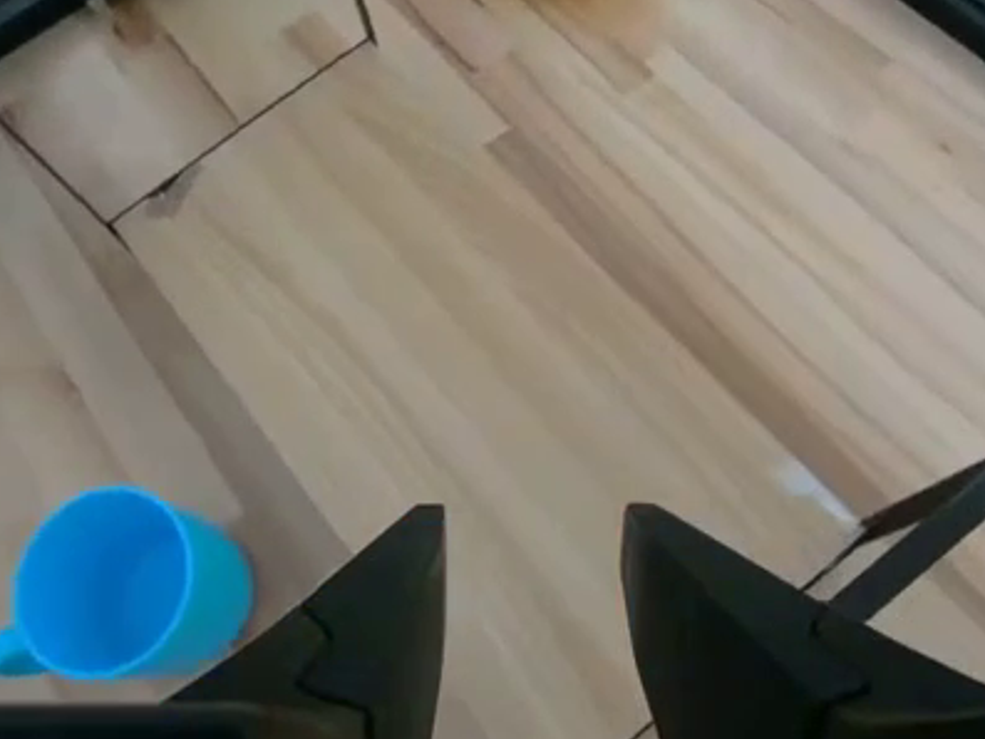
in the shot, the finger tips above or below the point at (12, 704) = above
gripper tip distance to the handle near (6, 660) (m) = 0.36
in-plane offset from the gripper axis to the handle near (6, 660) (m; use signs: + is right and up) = -0.23, -0.19
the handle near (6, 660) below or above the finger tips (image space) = below
